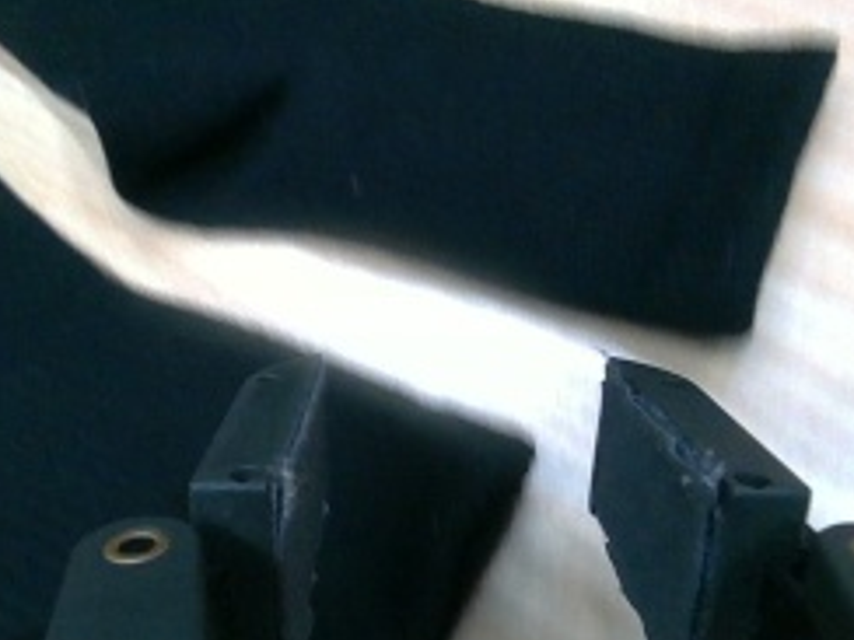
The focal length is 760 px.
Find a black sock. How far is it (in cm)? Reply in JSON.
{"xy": [544, 152], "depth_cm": 15.9}
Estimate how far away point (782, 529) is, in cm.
7.0
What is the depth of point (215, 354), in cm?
14.0
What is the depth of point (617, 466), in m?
0.094
